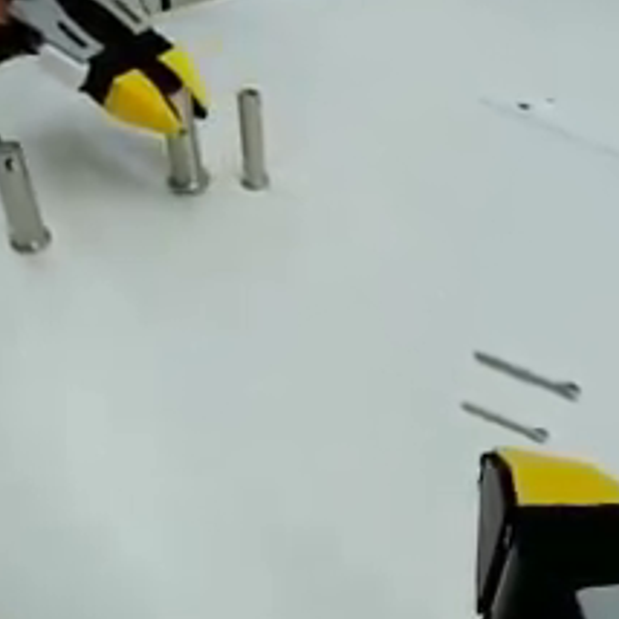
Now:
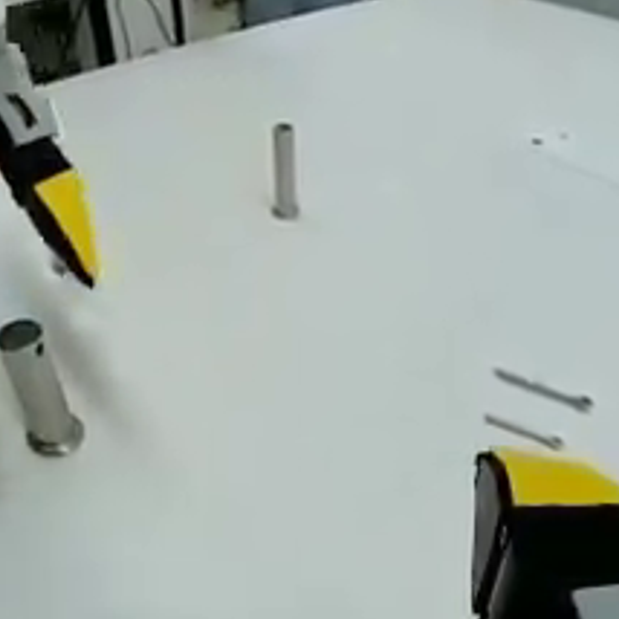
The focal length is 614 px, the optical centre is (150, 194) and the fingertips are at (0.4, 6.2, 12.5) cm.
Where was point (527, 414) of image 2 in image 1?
[509, 402]
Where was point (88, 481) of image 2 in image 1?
[77, 460]
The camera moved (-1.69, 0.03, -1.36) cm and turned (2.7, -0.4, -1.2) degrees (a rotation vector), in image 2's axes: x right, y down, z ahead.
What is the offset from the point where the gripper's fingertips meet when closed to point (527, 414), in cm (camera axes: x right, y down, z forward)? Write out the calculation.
Match in image 1: (509, 402)
Lens distortion: too large to triangulate
Estimated depth ≈ 22.5 cm
Right of the camera ≈ 17.0 cm
Down from the camera ≈ 9.9 cm
From the fingertips = (right, down, depth) - fingertips = (17.0, 9.9, 22.5) - (0.4, 6.2, 12.5) = (16.6, 3.7, 10.0) cm
Between the fingers? no
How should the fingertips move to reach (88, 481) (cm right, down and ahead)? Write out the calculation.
Match in image 1: (77, 460)
Lens distortion: too large to triangulate
Estimated depth ≈ 23.8 cm
Right of the camera ≈ -2.6 cm
Down from the camera ≈ 12.1 cm
From the fingertips = (right, down, depth) - fingertips = (-2.6, 12.1, 23.8) - (0.4, 6.2, 12.5) = (-3.0, 5.9, 11.3) cm
Between the fingers? no
